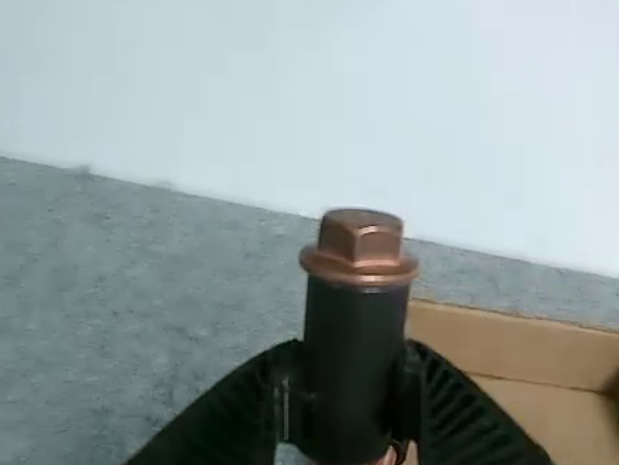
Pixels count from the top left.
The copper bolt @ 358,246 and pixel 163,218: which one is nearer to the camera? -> the copper bolt @ 358,246
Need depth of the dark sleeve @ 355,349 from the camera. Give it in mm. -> about 115 millimetres
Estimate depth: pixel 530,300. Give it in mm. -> about 413 millimetres
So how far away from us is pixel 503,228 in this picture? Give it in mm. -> about 455 millimetres
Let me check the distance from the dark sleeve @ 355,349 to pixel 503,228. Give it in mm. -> about 366 millimetres
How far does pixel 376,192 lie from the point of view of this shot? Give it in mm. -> about 463 millimetres
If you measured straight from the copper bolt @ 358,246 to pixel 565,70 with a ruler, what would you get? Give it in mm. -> about 347 millimetres
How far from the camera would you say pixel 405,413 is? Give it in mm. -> about 118 millimetres
